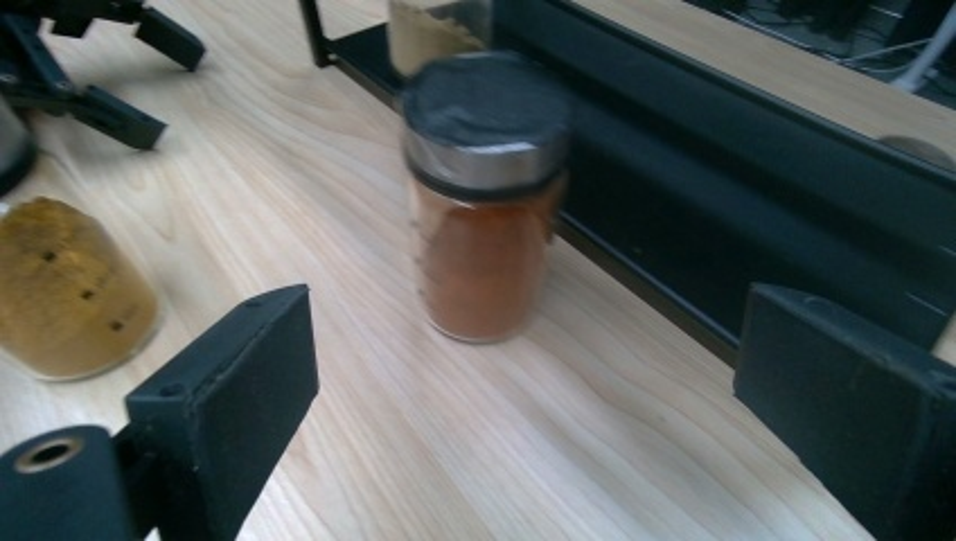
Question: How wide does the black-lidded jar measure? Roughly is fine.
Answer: 5 cm

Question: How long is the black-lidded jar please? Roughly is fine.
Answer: 10 cm

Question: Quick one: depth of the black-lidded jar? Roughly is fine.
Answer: 14 cm

